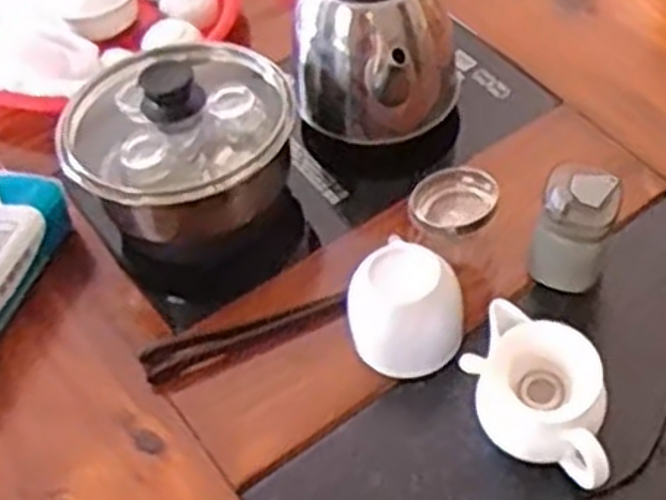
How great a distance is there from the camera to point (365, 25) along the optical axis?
0.742 m

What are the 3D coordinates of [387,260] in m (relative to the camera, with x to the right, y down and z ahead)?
(0.036, 0.007, 0.644)

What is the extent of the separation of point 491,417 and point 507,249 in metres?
0.152

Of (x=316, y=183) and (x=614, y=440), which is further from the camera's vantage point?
(x=316, y=183)

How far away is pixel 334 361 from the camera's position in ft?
2.221

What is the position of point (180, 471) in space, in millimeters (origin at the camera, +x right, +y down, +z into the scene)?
(-93, 138, 640)

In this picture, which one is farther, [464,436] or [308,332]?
[308,332]

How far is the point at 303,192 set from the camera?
0.823m

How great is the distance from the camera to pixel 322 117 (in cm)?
80.1

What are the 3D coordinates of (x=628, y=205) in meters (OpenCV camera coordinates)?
(0.228, -0.034, 0.737)

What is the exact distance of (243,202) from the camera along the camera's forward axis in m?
0.725

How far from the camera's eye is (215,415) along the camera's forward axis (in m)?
0.667

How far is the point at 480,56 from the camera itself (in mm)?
852

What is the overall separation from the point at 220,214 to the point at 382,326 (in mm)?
161

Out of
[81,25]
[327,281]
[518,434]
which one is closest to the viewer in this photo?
[518,434]

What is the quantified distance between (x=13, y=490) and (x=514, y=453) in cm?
31.4

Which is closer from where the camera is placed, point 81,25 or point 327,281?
point 327,281

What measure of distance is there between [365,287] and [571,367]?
14.3 centimetres

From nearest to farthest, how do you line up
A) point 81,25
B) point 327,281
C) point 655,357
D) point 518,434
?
point 518,434 < point 655,357 < point 327,281 < point 81,25

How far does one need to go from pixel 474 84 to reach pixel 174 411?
379mm

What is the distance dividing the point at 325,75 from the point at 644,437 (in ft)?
1.208

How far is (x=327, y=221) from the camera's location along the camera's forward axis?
830 millimetres

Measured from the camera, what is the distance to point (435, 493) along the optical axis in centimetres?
61.3
